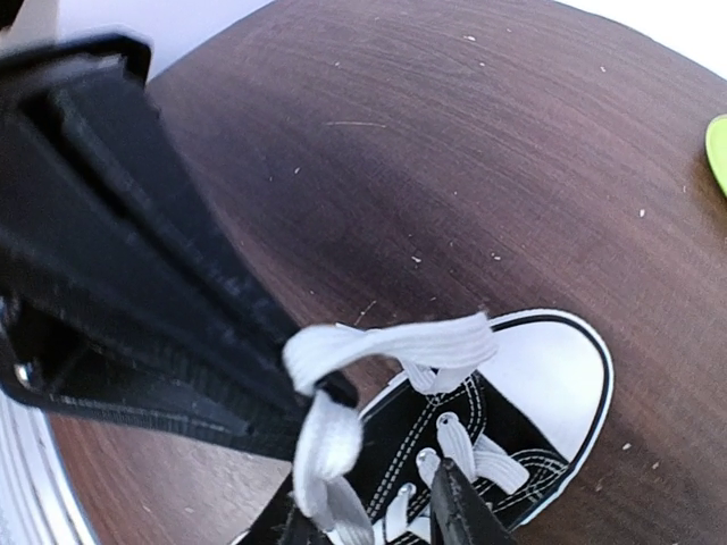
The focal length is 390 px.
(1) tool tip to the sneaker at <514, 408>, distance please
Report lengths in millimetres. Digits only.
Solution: 72
